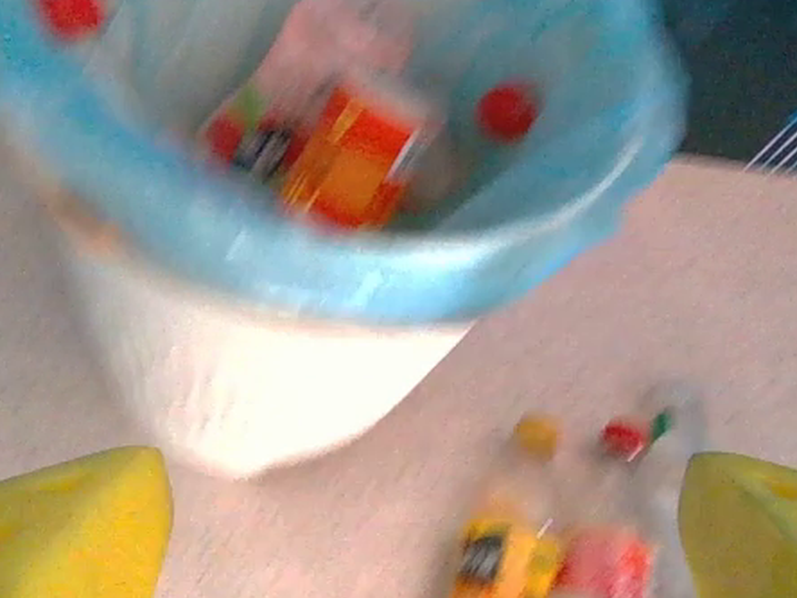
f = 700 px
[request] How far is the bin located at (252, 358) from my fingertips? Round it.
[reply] Around 19 centimetres to the bin located at (252, 358).
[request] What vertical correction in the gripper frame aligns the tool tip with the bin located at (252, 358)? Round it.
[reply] It's 9 centimetres down.
